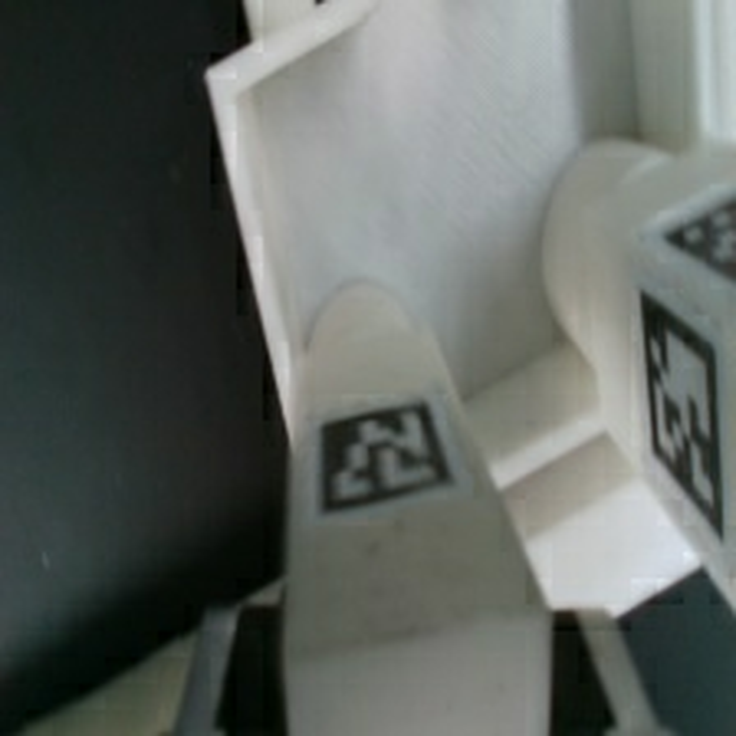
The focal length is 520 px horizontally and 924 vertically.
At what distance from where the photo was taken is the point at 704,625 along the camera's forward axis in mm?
169

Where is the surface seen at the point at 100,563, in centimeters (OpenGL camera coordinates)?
(-7.9, -3.3, -15.1)

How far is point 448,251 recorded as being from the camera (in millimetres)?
142

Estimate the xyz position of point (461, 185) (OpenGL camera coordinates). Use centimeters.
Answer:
(2.4, 2.7, -13.9)

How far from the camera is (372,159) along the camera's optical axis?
0.14 meters

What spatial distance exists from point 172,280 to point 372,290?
5.3cm

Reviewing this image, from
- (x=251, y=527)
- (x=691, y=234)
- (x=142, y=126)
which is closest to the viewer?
(x=691, y=234)

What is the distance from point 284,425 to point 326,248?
0.102 feet

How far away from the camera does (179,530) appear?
150 mm

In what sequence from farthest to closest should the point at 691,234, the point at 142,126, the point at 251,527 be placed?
the point at 251,527
the point at 142,126
the point at 691,234

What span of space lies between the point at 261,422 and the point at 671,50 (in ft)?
0.38

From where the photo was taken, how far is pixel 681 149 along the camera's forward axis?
0.12m

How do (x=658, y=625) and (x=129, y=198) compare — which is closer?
(x=129, y=198)

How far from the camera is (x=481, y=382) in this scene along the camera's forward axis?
15.0 centimetres

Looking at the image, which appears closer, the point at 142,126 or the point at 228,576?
the point at 142,126

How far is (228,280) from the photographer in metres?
0.14

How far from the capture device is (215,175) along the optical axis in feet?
0.44

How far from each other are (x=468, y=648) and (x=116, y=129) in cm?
11.4

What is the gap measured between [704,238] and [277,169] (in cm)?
9.6

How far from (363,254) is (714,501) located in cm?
8.6

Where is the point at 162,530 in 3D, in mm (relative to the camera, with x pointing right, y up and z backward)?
(-61, -27, -150)

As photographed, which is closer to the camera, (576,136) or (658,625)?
(576,136)

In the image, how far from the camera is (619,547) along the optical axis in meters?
0.13
